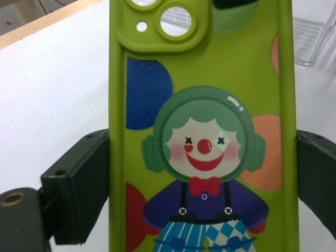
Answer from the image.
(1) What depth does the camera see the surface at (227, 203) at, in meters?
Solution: 0.081 meters
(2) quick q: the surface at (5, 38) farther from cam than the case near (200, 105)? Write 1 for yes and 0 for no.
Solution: 1
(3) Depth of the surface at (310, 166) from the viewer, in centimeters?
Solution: 7.5 centimeters
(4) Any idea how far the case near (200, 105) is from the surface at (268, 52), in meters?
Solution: 0.032 meters
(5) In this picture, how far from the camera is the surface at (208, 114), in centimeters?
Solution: 8.3 centimeters
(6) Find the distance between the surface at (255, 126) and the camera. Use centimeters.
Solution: 8.2 centimeters
